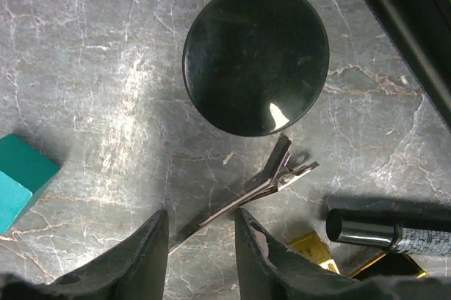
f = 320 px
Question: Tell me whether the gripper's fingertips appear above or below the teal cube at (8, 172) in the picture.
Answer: Below

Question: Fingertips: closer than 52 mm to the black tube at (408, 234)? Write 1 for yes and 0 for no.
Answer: 0

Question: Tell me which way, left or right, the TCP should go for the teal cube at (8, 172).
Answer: Left

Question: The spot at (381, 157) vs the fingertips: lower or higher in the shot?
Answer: Higher

